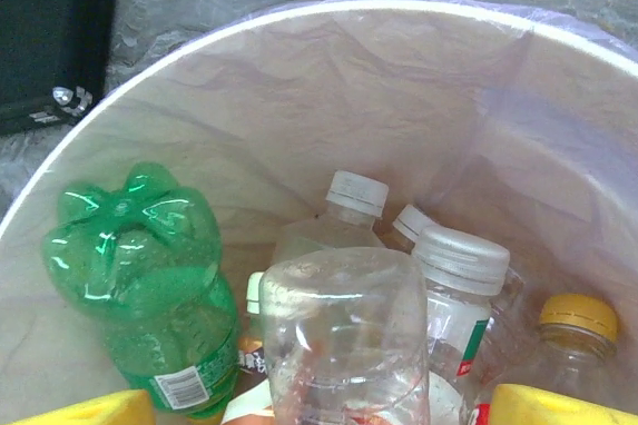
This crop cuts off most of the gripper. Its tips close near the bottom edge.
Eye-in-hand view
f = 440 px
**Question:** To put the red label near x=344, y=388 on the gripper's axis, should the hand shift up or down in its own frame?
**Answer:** To aim directly at the red label near x=344, y=388, the end effector must shift, in its own frame, down.

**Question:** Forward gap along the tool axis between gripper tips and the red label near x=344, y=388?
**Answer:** Looks like 4.3 cm.

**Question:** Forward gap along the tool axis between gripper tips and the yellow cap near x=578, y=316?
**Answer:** Looks like 8.4 cm.

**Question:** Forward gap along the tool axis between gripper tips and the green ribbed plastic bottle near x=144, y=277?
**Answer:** Looks like 6.5 cm.

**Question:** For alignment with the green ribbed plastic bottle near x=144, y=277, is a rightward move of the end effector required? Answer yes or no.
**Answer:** No

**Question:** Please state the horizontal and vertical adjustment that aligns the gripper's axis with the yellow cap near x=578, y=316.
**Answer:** The gripper should go 11.1 cm right and 3.5 cm down.

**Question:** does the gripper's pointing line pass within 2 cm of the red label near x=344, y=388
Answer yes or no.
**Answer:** No

